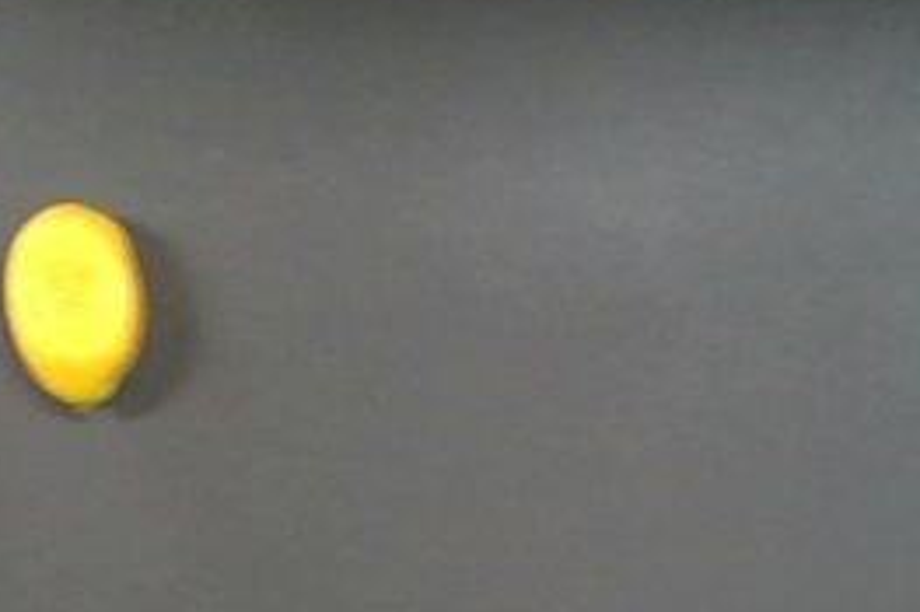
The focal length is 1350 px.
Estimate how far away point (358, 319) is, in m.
0.595
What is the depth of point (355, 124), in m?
0.585
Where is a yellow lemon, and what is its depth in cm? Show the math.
Pixel: (71, 264)
Edges: (75, 204), (75, 407)
Apparent size = 407 - 204 = 203 px
Actual size: about 8.5 cm
Distance from the camera = focal length * actual size / apparent size = 1350 * 8.5 / 203 = 56.5 cm
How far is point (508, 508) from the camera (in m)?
0.601
